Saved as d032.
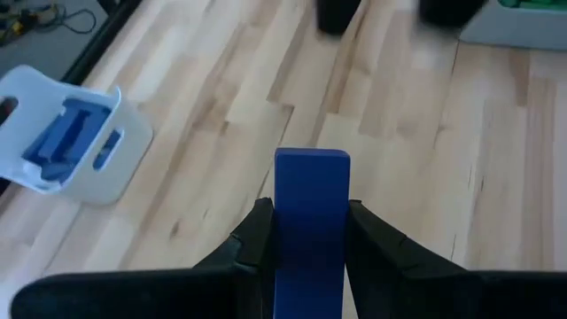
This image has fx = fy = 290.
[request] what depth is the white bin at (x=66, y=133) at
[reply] 38.6 centimeters
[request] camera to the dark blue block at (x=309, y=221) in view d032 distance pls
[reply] 9.2 centimeters
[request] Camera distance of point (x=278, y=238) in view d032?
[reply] 8.0 centimeters
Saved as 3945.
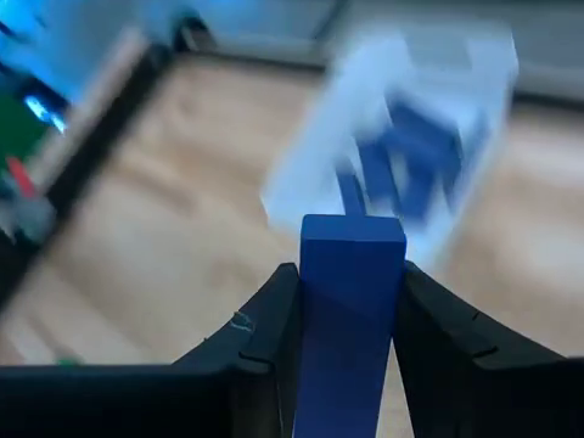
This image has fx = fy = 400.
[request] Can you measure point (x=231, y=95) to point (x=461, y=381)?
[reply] 50.7 centimeters
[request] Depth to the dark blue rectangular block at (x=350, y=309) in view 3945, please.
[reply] 9.2 centimeters
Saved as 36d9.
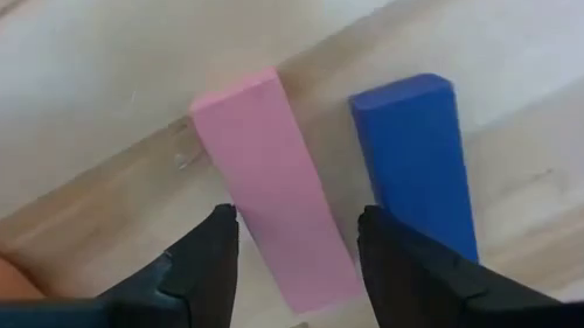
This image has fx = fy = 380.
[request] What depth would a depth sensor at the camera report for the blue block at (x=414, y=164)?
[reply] 10.5 centimeters
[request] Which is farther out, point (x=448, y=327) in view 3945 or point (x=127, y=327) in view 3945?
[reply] point (x=127, y=327) in view 3945
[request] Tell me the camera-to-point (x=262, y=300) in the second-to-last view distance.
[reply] 8.2 centimeters
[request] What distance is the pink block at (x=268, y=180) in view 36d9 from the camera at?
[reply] 10.6 centimeters
